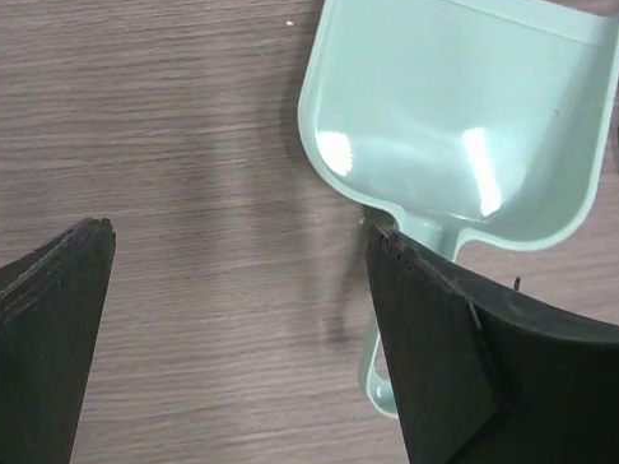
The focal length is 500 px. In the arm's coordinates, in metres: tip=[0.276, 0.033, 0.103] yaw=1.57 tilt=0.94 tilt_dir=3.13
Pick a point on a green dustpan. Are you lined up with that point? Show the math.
Green dustpan: pixel (456, 101)
Going straight down, the gripper lands at: (240, 220)
Error right in the picture ≈ 0.105 m
Error up in the picture ≈ 0.057 m
Picture right, in the arm's axes = (cos(yaw), sin(yaw)) = (cos(1.57), sin(1.57)) = (0.001, 1.000)
Picture up, in the arm's axes = (-sin(yaw), cos(yaw)) = (-1.000, 0.001)
Move = error right * picture right + error up * picture up = 0.105 * (0.001, 1.000) + 0.057 * (-1.000, 0.001) = (-0.057, 0.105) m
Goal = tip + move = (0.276, 0.033) + (-0.057, 0.105) = (0.219, 0.138) m
Distance to move = sqrt((-0.057)^2 + 0.105^2) = 0.119 m
Lined up (within 0.02 m)? 0.119 >= 0.02, so no
